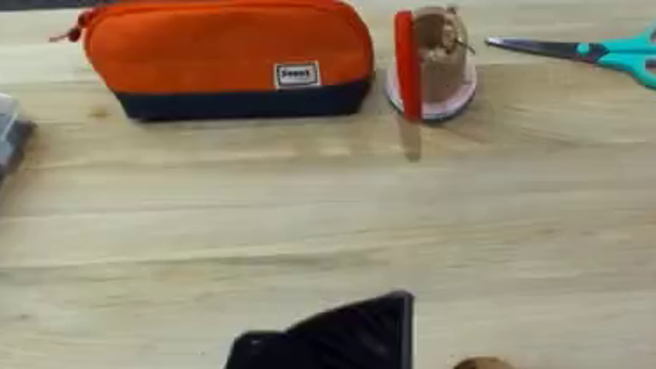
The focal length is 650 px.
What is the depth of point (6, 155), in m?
0.54
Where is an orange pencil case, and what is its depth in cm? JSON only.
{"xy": [227, 54], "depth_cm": 51.7}
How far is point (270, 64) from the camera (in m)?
0.53
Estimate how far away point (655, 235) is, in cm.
53.3
